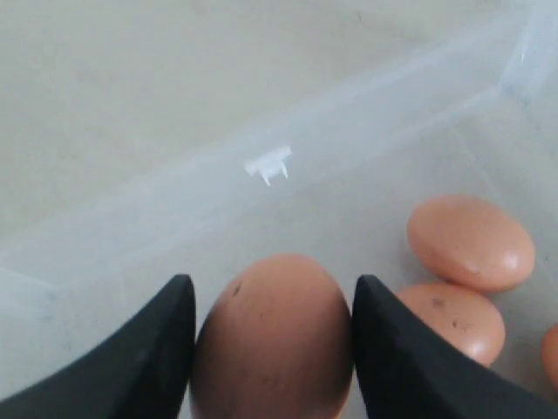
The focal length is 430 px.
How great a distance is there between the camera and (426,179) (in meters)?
0.269

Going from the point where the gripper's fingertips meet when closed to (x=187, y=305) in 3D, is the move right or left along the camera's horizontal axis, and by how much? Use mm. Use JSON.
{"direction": "left", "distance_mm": 22}

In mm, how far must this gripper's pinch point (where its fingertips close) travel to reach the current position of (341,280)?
139

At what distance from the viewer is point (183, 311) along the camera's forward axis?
10.3 cm

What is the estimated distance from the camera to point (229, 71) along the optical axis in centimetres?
33.3

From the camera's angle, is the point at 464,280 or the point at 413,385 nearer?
the point at 413,385

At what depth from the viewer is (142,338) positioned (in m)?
0.084

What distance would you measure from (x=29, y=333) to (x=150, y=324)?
22.6 centimetres

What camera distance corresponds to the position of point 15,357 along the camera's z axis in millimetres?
266

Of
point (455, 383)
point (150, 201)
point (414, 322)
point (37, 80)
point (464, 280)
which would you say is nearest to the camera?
point (455, 383)

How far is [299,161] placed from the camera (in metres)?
0.276

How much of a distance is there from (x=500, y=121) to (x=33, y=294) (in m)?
0.304

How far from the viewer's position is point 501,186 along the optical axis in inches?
10.18

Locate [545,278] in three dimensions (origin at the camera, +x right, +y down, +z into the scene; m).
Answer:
(0.145, 0.047, 0.234)

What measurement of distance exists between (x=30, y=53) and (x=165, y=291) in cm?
36.7

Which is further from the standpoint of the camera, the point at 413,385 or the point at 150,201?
the point at 150,201

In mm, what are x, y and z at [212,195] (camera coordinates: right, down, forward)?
(-41, 3, 272)

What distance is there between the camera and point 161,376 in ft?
0.289

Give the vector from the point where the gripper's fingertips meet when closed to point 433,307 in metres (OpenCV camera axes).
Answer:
(0.072, 0.021, 0.076)

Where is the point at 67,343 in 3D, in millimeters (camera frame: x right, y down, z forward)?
(-127, 92, 262)

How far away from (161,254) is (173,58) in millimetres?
164

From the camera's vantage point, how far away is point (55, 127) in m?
0.341

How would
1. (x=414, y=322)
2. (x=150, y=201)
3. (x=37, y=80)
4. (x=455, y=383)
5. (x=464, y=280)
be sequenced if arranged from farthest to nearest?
(x=37, y=80), (x=150, y=201), (x=464, y=280), (x=414, y=322), (x=455, y=383)

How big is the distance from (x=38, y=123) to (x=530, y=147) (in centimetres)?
35.5

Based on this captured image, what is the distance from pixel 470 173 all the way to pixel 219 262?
0.540 ft

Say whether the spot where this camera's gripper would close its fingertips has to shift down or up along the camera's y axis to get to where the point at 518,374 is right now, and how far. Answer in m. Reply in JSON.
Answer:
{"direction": "down", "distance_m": 0.060}

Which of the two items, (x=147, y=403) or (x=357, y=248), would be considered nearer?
(x=147, y=403)
